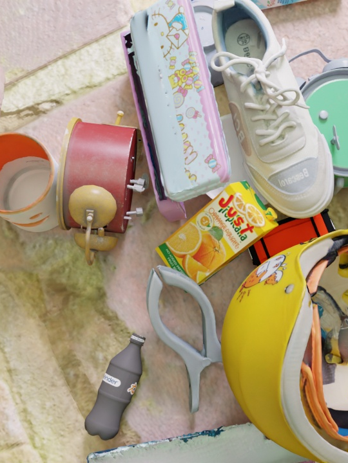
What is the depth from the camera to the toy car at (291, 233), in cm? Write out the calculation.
Edges: (249, 251), (329, 215)
Actual size across the view ≈ 9.6 cm
Size in the image = √((329 - 249)² + (251 - 215)²) = 88 px
Focal length ≈ 590 px
Depth = focal length · actual size / size in the image = 590 · 9.6 / 88 = 64.4 cm
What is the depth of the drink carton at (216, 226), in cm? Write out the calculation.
Edges: (168, 266), (254, 192)
Actual size across the view ≈ 11.9 cm
Size in the image = √((254 - 168)² + (266 - 192)²) = 113 px
Depth = focal length · actual size / size in the image = 590 · 11.9 / 113 = 62.1 cm
